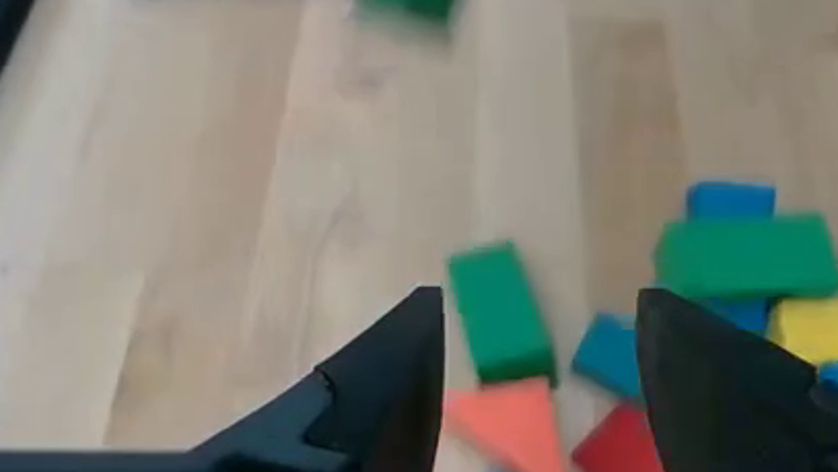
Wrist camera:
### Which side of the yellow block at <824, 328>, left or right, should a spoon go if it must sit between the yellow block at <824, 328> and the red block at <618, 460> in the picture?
Left

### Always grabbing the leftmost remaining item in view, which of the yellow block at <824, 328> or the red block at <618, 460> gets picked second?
The yellow block

